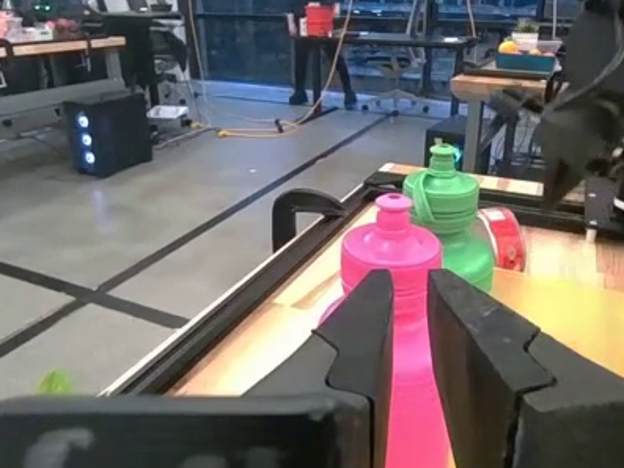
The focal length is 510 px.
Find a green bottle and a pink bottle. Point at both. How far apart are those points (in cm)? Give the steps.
Green bottle: at (444, 190), depth: about 29.8 cm
Pink bottle: at (393, 245), depth: about 22.3 cm
Gap across the image: about 4.2 cm
Depth gap = 29.8 - 22.3 = 7.5 cm
Distance = sqrt(gap across the image^2 + depth gap^2) = sqrt(4.2^2 + 7.5^2) = 8.6 cm
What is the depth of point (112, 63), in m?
3.561
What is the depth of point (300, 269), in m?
0.578
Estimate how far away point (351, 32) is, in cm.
464.1
